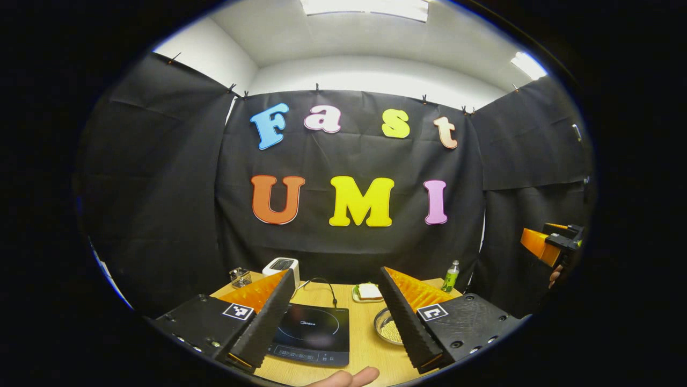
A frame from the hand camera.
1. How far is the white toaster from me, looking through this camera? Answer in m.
0.660 m
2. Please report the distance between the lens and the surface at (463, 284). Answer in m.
0.756 m
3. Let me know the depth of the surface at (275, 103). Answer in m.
0.940 m
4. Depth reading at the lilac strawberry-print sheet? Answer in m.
This image doesn't seem to have a lilac strawberry-print sheet in it.
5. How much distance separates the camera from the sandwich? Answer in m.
0.645 m
